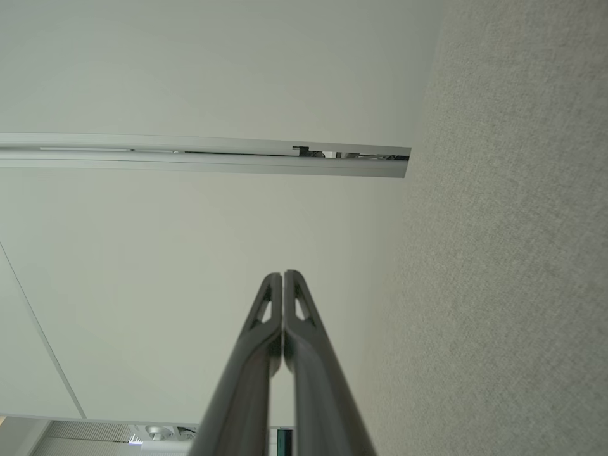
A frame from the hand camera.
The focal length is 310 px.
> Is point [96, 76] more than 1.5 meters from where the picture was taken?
no
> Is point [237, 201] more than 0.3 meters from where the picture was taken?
yes
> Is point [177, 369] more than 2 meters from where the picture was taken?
no
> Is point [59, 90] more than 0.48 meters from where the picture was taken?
yes
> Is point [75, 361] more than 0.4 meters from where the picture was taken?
yes
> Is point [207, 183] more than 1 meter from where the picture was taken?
no
